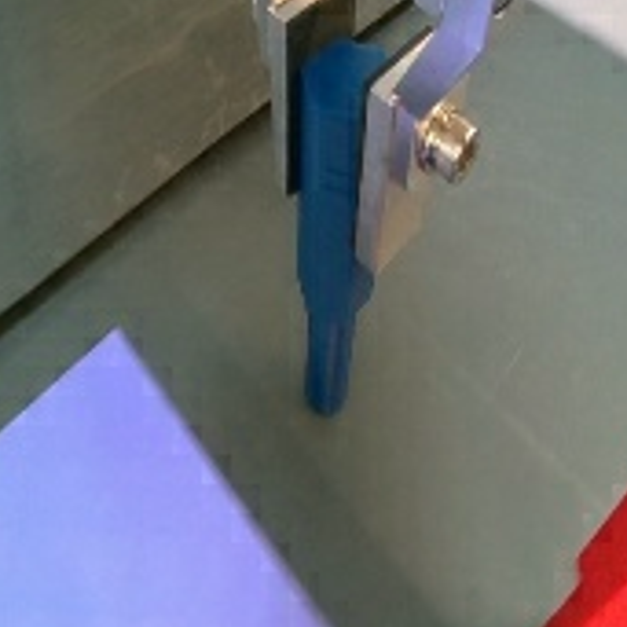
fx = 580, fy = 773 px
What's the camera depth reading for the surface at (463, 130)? The depth is 0.119 m.
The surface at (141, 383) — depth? Roughly 0.146 m.
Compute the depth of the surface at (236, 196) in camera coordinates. 0.253 m.
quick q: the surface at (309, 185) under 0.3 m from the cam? Yep
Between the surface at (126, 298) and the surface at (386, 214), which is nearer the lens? the surface at (386, 214)
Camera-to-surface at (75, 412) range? Somewhere near 0.142 m.
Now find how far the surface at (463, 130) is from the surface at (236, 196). approx 0.149 m
